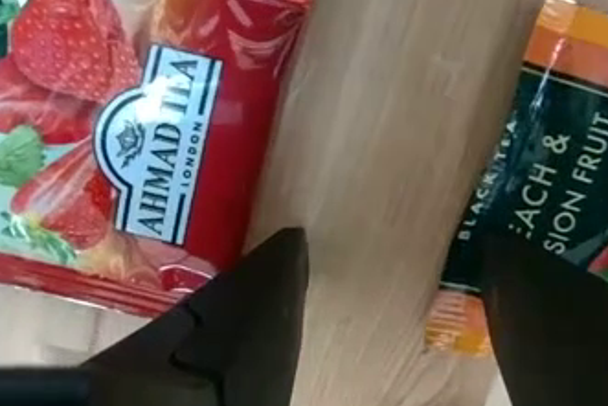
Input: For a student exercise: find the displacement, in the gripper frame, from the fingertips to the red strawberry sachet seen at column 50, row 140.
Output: left: 5.3 centimeters, up: 2.7 centimeters, back: 1.3 centimeters
